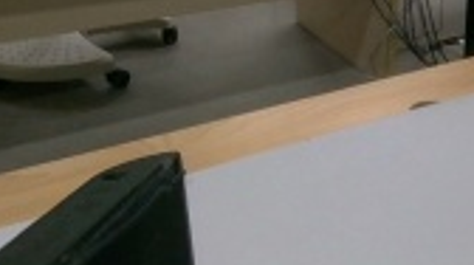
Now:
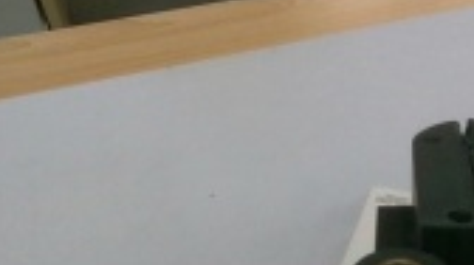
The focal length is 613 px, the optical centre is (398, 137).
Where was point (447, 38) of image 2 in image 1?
[274, 170]
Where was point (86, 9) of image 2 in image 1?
out of view
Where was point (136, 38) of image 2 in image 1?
[15, 190]
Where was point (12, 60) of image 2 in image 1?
out of view
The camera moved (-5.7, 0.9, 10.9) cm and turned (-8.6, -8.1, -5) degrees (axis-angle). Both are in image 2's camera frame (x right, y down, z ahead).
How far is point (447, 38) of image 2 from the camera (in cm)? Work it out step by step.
In image 1: (274, 170)
Lens distortion: small
Corrected for the turn = (274, 170) rotated by (8.6, 8.1, 5) degrees = (364, 71)
Disparity in x = 364 − 447 = -83 px
Pixels from centre = 364 − 398 = -34 px
Depth = (focal length × move right − pixels from centre × move ahead) ÷ disparity = (613 × (-5.7) − (-34) × 10.9) ÷ (-83) = (-3494.1 − (-370.6)) ÷ (-83) = -3123.5 ÷ (-83) = 37.6 cm
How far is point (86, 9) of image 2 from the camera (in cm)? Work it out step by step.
In image 1: out of view, so can't triangulate
Estimated depth ≈ 153.4 cm
